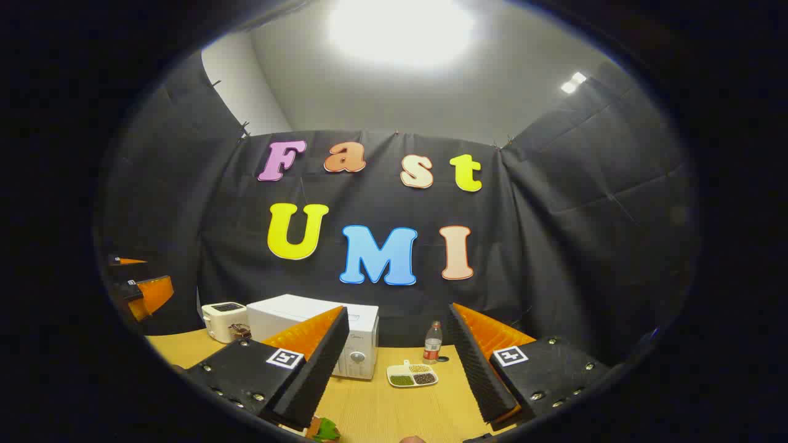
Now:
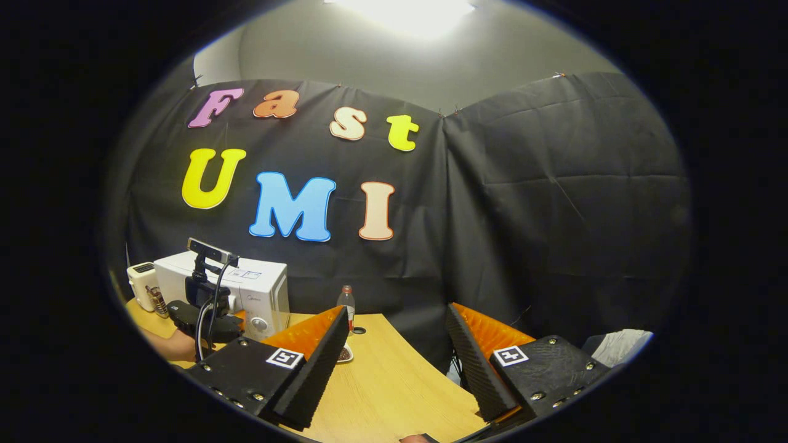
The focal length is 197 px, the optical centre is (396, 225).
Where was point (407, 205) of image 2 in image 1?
[483, 243]
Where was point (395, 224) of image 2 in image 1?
[474, 263]
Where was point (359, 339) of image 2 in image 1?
[443, 366]
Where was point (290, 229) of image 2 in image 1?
[379, 276]
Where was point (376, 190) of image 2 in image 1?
[454, 233]
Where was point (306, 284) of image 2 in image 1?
[396, 322]
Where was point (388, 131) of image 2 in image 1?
[454, 174]
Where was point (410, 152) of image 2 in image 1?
[478, 192]
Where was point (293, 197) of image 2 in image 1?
[379, 247]
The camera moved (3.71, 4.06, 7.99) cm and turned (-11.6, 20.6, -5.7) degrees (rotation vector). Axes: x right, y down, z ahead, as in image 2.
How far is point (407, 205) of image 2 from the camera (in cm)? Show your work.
Same point in image 1: (483, 243)
Lens distortion: small
With the camera's turn undone = (483, 243) rotated by (11.6, -20.6, 5.7) degrees = (407, 207)
Shift in y = 207 - 205 = 2 px, too small to triangulate
Depth by eye ≈ 97.6 cm
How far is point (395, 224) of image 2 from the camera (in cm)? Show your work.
Same point in image 1: (474, 263)
Lens distortion: too large to triangulate
Depth by eye ≈ 94.1 cm
